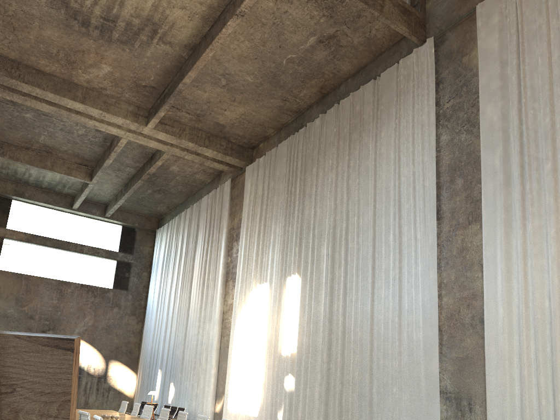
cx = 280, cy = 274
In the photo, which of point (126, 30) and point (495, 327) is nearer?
point (495, 327)

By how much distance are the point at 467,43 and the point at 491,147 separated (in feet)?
8.27

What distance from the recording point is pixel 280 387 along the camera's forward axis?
469 inches

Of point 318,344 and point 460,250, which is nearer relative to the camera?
point 460,250

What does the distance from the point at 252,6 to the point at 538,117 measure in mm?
6250

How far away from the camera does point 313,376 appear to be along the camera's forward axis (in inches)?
430

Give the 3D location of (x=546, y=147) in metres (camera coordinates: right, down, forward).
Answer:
(3.99, -1.91, 7.20)

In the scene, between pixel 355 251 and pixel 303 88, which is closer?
pixel 355 251

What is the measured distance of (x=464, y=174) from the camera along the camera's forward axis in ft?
28.3

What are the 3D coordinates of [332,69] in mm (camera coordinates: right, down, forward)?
(1300, -5111, 11967)

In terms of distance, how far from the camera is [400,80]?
10366 millimetres

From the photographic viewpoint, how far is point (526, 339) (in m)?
6.90

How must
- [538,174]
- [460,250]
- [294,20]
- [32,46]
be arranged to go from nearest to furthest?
[538,174] < [460,250] < [294,20] < [32,46]

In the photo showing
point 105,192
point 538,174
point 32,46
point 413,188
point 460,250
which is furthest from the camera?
point 105,192

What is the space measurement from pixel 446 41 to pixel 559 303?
5908mm

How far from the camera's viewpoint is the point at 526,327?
22.8 feet

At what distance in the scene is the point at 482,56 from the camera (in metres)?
8.60

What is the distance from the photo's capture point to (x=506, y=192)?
769 cm

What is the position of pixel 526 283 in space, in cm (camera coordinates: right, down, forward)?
(363, 13, 709)

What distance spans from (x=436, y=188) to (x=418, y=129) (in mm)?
1366

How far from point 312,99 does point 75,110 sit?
6805 millimetres

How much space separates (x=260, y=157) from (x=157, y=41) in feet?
16.8

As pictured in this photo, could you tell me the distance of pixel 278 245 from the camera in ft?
43.6
